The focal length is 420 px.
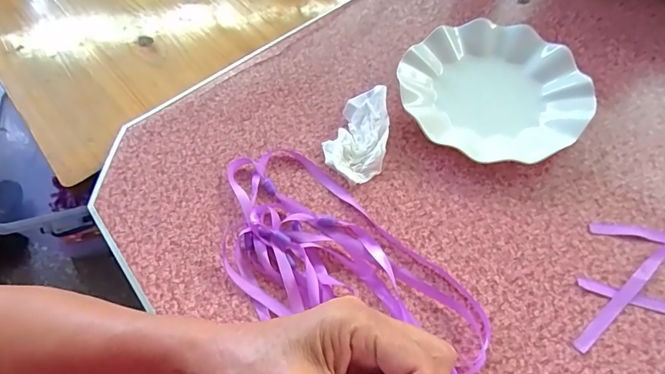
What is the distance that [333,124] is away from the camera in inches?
17.39

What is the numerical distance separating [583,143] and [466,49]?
15.5cm

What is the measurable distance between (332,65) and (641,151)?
32.4 centimetres

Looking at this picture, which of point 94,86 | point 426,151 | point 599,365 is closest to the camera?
point 599,365

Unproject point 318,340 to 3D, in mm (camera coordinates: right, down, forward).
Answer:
(-7, 76, 209)

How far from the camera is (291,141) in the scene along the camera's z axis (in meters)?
0.433

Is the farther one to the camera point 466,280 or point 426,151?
point 426,151

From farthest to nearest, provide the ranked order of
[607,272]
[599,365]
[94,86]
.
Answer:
1. [94,86]
2. [607,272]
3. [599,365]

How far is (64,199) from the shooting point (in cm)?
118.1

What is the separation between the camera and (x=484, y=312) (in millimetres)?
342

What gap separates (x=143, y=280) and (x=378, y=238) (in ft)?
0.679

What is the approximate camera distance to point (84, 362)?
0.873 feet

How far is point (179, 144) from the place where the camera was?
43.9cm

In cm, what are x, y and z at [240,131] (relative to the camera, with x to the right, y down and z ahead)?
(-9.6, -5.8, 44.2)

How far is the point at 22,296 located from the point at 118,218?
0.341 ft

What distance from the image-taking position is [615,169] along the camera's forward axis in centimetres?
40.1

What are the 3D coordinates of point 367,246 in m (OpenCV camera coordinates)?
(0.031, 0.052, 0.370)

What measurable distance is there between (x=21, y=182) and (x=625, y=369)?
1444 millimetres

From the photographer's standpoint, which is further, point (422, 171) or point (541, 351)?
point (422, 171)

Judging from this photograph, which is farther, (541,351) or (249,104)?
(249,104)

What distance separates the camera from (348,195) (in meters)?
0.400

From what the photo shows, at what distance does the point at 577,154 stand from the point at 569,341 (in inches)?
7.11

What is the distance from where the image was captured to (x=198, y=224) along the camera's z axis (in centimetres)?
39.2
